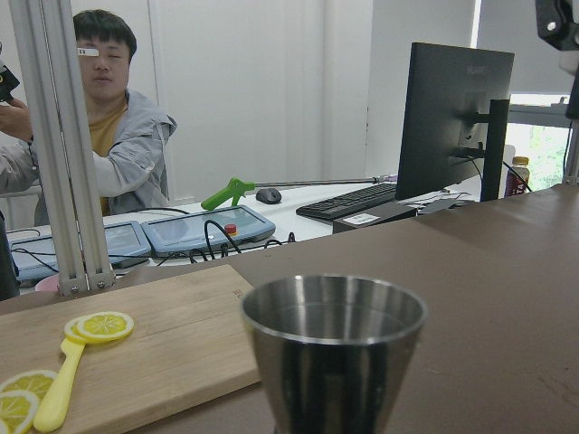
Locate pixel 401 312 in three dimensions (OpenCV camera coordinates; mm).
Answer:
(58, 49, 221)

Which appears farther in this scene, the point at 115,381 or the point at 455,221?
the point at 455,221

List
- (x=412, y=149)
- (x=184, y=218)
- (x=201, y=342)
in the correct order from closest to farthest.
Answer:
1. (x=201, y=342)
2. (x=412, y=149)
3. (x=184, y=218)

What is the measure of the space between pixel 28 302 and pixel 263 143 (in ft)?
7.808

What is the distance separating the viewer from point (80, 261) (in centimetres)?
56.2

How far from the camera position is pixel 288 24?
2671 millimetres

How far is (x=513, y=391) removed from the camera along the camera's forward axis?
39.3 cm

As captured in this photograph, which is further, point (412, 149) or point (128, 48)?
point (128, 48)

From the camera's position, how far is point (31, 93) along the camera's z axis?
0.488 meters

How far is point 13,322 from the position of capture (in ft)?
1.579

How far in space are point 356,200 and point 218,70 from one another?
5.468ft

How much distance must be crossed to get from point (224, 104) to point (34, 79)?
87.96 inches

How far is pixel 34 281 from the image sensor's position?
2.686 ft

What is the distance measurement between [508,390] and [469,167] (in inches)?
31.37

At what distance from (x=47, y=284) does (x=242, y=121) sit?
2.190 m

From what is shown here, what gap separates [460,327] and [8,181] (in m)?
1.396

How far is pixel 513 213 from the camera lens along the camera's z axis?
35.70 inches

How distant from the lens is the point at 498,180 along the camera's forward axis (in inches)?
39.97

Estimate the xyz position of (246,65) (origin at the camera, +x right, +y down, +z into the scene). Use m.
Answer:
(-0.273, -0.967, 2.642)

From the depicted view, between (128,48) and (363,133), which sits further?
(363,133)

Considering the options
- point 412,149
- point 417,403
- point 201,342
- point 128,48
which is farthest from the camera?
point 128,48

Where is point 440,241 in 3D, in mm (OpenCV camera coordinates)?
(269, 40, 755)

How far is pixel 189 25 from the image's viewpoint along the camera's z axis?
7.928 ft
